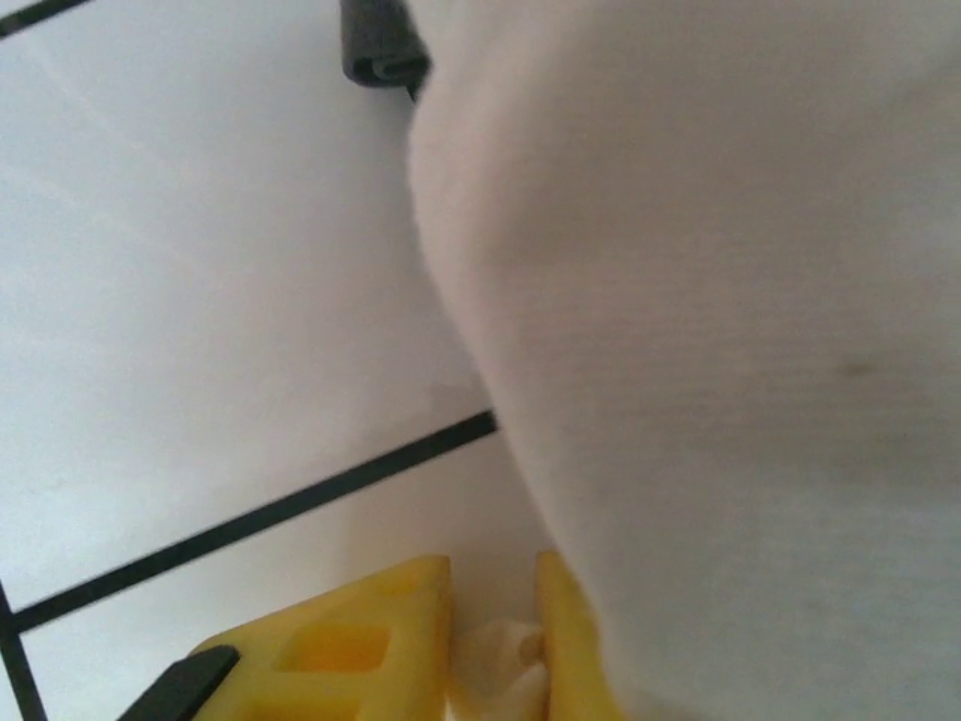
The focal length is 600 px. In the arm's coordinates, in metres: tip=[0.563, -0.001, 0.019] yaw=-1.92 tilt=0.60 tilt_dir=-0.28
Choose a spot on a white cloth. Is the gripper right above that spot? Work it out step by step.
White cloth: pixel (688, 206)
Where the gripper would land: (493, 583)
Gap right in the picture: about 0.031 m
Gap up in the picture: about 0.058 m
Picture right, in the arm's axes = (cos(yaw), sin(yaw)) = (cos(-1.92), sin(-1.92)) = (-0.342, -0.940)
Picture up, in the arm's axes = (-sin(yaw), cos(yaw)) = (0.940, -0.342)
Move = gap right * picture right + gap up * picture up = 0.031 * (-0.342, -0.940) + 0.058 * (0.940, -0.342) = (0.044, -0.049) m
Goal = tip + move = (0.563, -0.001) + (0.044, -0.049) = (0.607, -0.050) m
Distance to move = sqrt(0.044^2 + (-0.049)^2) = 0.066 m
Lined up (within 0.02 m)? 0.066 >= 0.02, so no
